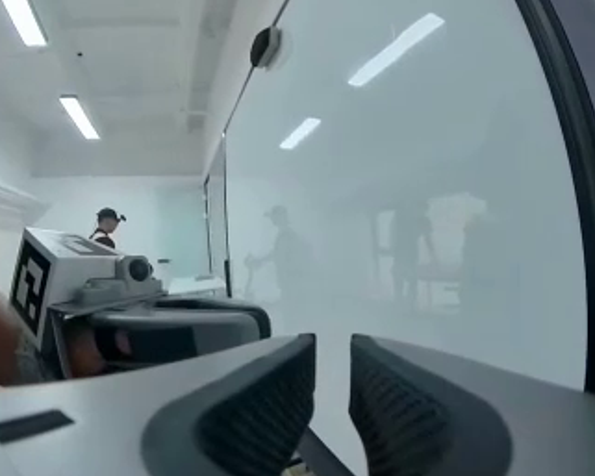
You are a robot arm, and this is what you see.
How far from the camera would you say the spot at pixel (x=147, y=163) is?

4.356 m.

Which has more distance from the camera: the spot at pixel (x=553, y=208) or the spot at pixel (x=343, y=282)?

The spot at pixel (x=343, y=282).

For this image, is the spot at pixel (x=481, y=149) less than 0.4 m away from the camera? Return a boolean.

True

